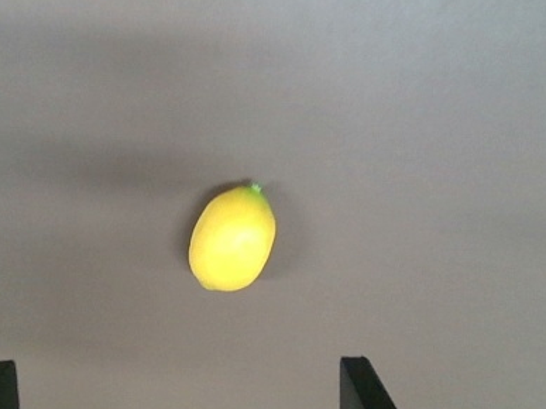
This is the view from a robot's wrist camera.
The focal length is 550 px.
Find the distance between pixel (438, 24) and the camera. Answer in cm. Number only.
42
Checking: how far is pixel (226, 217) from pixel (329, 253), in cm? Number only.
12
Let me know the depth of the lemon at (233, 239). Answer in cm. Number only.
40
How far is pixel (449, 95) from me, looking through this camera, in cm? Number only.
44
